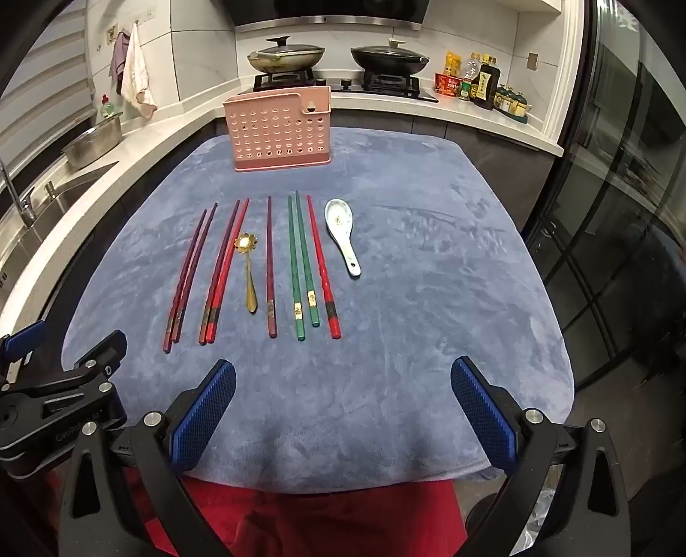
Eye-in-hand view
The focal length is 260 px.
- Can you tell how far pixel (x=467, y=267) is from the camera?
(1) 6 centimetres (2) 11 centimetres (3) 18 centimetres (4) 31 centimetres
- (4) 31 centimetres
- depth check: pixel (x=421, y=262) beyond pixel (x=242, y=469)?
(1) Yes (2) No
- (1) Yes
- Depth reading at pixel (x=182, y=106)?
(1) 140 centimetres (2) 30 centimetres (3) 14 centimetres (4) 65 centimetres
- (4) 65 centimetres
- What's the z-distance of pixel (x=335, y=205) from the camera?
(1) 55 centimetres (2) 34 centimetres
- (2) 34 centimetres
